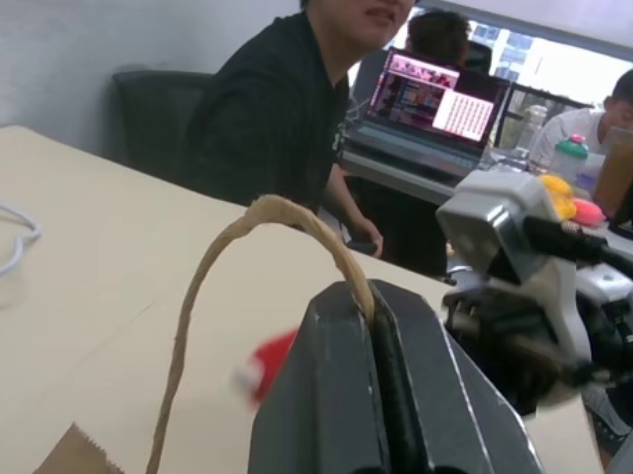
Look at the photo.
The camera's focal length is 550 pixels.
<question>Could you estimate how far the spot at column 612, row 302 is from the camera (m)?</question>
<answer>0.257 m</answer>
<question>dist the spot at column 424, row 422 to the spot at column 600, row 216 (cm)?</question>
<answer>120.9 cm</answer>
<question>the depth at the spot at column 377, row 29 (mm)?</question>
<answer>898 mm</answer>
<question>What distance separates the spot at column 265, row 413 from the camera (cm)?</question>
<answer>6.9 cm</answer>
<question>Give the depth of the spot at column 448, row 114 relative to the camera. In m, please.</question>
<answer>1.257 m</answer>
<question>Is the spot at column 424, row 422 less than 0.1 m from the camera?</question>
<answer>yep</answer>
